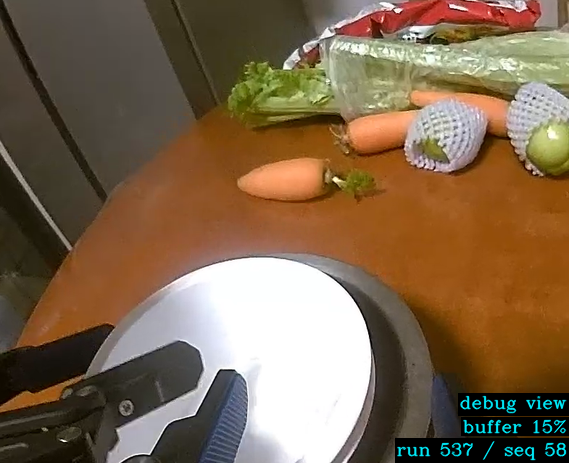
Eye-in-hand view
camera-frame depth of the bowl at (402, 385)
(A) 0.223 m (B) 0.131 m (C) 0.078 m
(B)
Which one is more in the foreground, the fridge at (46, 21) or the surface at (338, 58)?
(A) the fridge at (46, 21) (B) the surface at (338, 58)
(B)
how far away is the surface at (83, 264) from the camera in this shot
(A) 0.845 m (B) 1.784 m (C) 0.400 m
(C)
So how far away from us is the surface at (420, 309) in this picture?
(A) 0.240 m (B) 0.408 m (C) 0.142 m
(A)
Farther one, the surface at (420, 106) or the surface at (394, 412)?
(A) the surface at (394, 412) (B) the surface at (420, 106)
(B)
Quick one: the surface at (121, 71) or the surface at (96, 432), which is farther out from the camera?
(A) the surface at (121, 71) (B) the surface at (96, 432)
(A)
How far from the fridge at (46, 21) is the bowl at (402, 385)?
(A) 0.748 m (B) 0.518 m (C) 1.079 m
(C)
